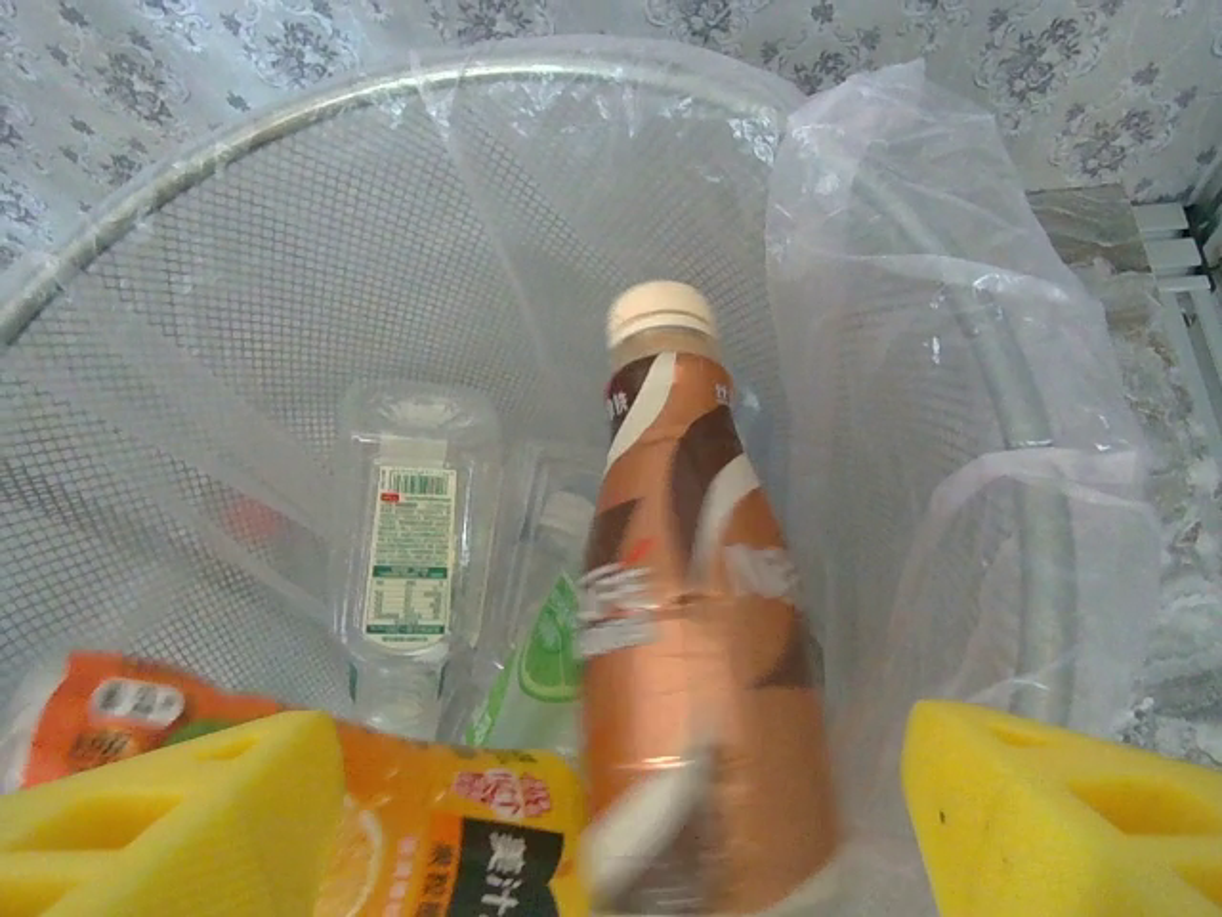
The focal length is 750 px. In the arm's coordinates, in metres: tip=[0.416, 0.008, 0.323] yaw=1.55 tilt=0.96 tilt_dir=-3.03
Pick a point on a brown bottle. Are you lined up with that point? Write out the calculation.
Brown bottle: at (707, 744)
Spot straight below the gripper: (684, 789)
Gap right in the picture ~ 0.006 m
Gap up in the picture ~ 0.009 m
Picture right, in the arm's axes = (cos(yaw), sin(yaw)) = (cos(1.55), sin(1.55)) = (0.021, 1.000)
Picture up, in the arm's axes = (-sin(yaw), cos(yaw)) = (-1.000, 0.021)
Move = gap right * picture right + gap up * picture up = 0.006 * (0.021, 1.000) + 0.009 * (-1.000, 0.021) = (-0.009, 0.006) m
New position = tip + move = (0.416, 0.008) + (-0.009, 0.006) = (0.407, 0.014) m
Distance to move = sqrt((-0.009)**2 + 0.006**2) = 0.011 m
Lined up (within 0.02 m)? 0.011 < 0.02, so yes
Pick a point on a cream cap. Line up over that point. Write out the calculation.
Cream cap: at (659, 304)
Spot straight below the gripper: (684, 789)
Gap right in the picture ~ -0.001 m
Gap up in the picture ~ 0.132 m
Picture right, in the arm's axes = (cos(yaw), sin(yaw)) = (cos(1.55), sin(1.55)) = (0.021, 1.000)
Picture up, in the arm's axes = (-sin(yaw), cos(yaw)) = (-1.000, 0.021)
Move = gap right * picture right + gap up * picture up = -0.001 * (0.021, 1.000) + 0.132 * (-1.000, 0.021) = (-0.132, 0.002) m
New position = tip + move = (0.416, 0.008) + (-0.132, 0.002) = (0.284, 0.010) m
Distance to move = sqrt((-0.132)**2 + 0.002**2) = 0.132 m
Lined up already (within 0.02 m)? 0.132 >= 0.02, so no
